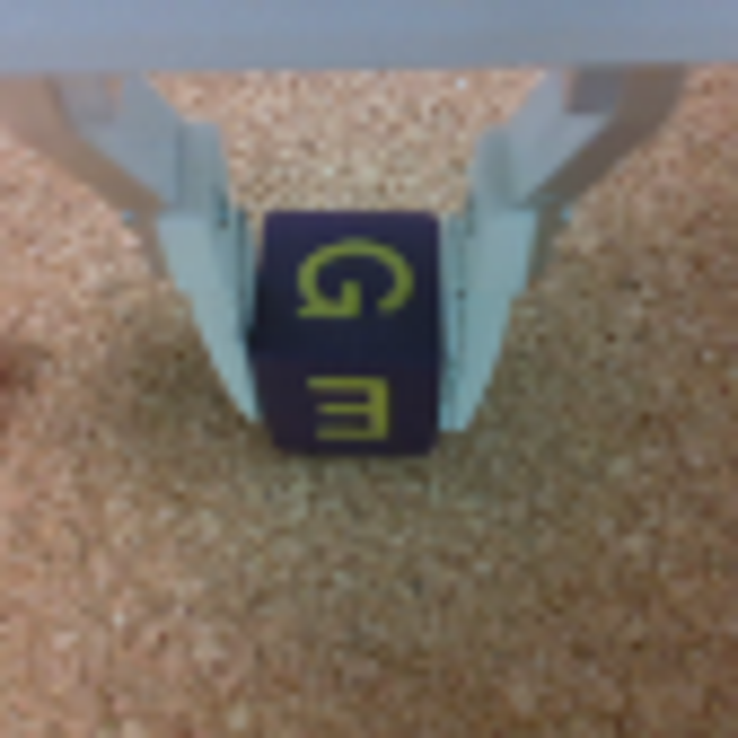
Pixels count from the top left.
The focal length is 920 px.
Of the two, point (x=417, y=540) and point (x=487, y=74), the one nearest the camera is point (x=417, y=540).
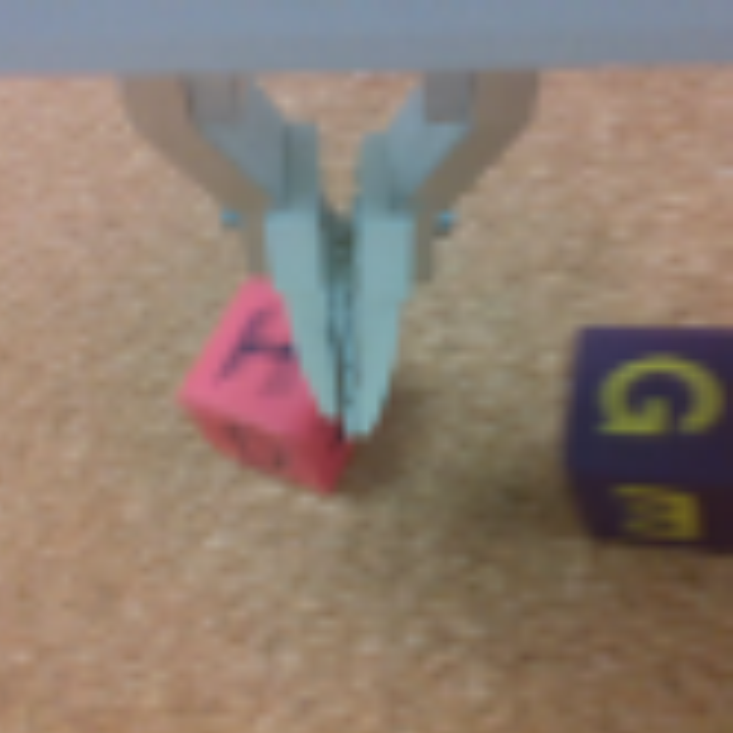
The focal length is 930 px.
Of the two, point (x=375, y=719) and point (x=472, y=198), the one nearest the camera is point (x=375, y=719).
